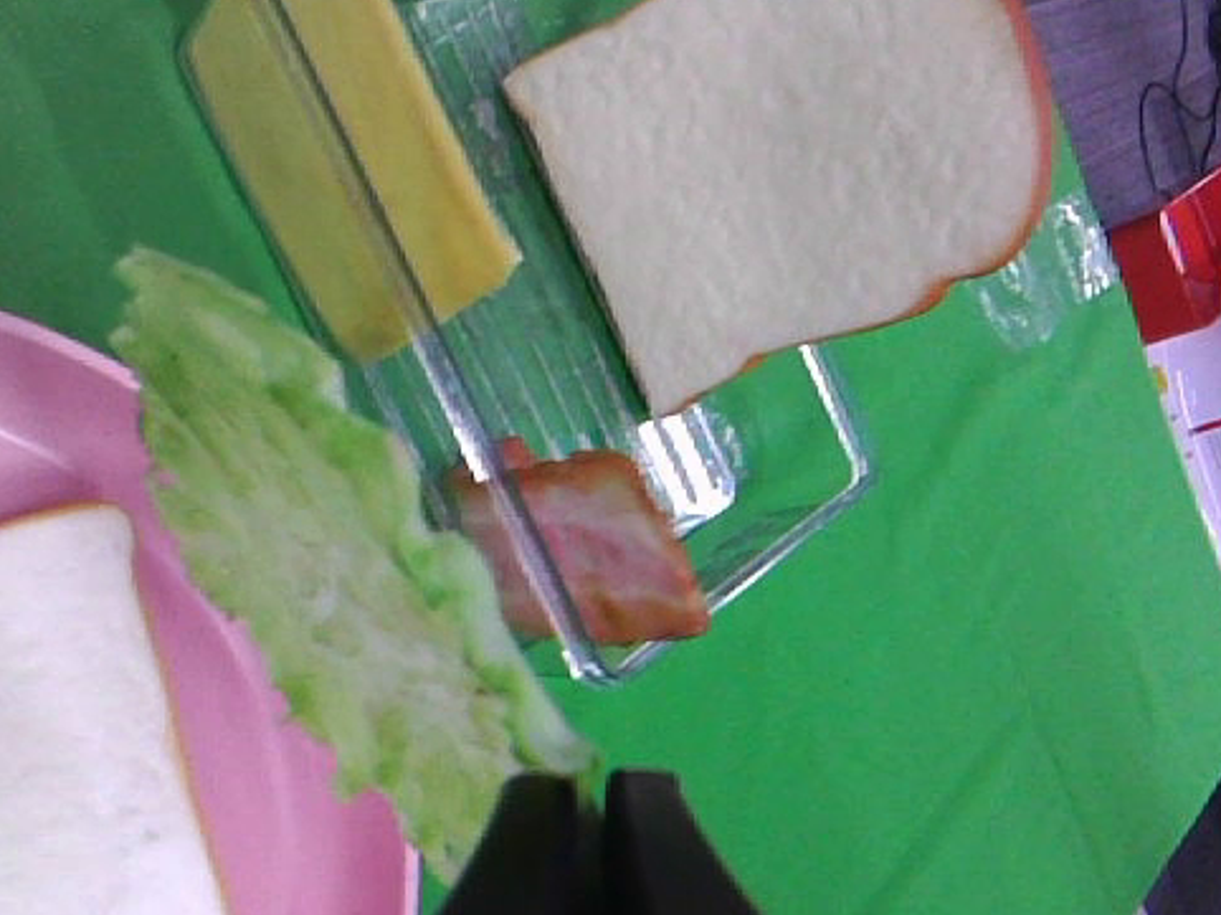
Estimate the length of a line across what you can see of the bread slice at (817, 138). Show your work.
Real size ≈ 13.4 cm
Edges: (575, 236), (1035, 51)
Size in the image = sqrt((1035 - 575)^2 + (236 - 51)^2) = 496 px
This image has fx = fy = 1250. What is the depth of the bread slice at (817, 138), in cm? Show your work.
Depth = focal length * real size / size in the image = 1250 * 13.4 / 496 = 33.8 cm
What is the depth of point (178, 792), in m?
0.242
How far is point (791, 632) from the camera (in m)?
0.413
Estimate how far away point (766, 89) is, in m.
0.329
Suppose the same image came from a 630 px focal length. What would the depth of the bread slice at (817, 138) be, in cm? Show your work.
Depth = focal length * real size / size in the image = 630 * 13.4 / 496 = 17.0 cm
